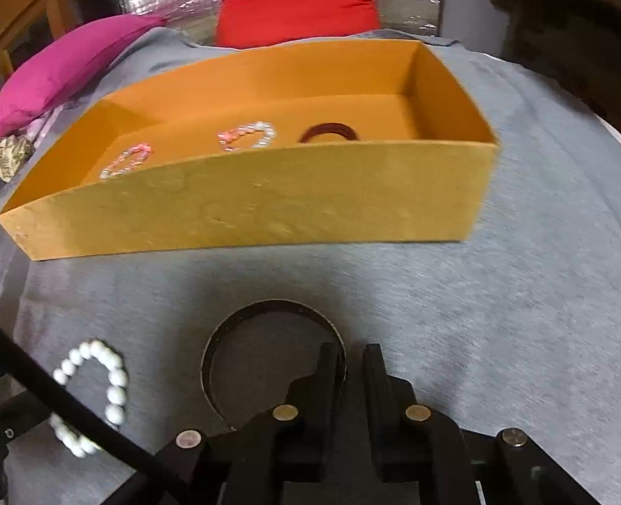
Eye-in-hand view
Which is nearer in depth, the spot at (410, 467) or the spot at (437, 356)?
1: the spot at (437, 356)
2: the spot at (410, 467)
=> 2: the spot at (410, 467)
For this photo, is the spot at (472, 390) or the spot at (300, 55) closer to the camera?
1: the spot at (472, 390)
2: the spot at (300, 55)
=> 1: the spot at (472, 390)
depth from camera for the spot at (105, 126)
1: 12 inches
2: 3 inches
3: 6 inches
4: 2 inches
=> 1: 12 inches
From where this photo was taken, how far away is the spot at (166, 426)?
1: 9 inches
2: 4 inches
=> 2: 4 inches
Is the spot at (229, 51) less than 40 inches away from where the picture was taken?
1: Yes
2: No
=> 1: Yes
